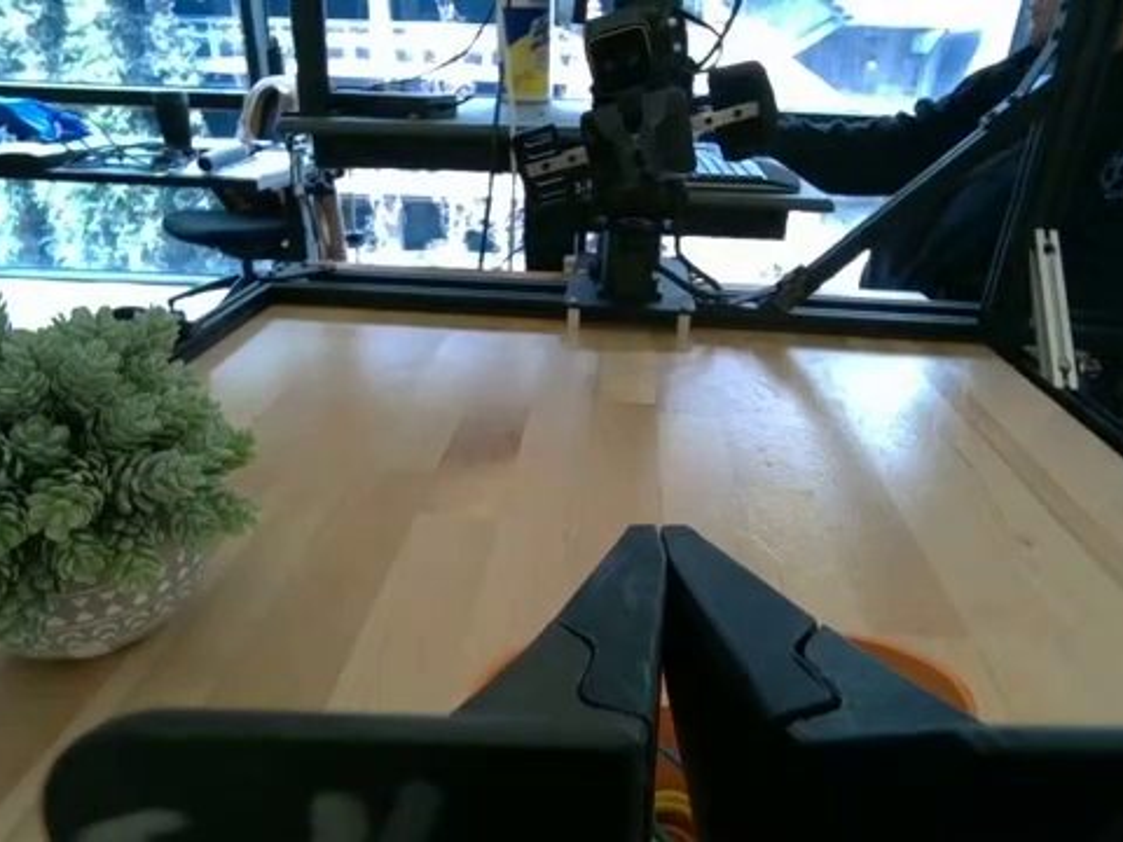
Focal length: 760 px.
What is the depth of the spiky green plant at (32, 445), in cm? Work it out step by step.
Actual size ≈ 11.0 cm
Opposite edges: (32, 333), (32, 639)
Size in pixels = 639 - 333 = 306 px
Distance from the camera = focal length × actual size / size in pixels = 760 × 11.0 / 306 = 27.3 cm
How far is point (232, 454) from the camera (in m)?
0.316
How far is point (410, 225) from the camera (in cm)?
290.7
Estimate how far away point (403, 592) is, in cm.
36.6
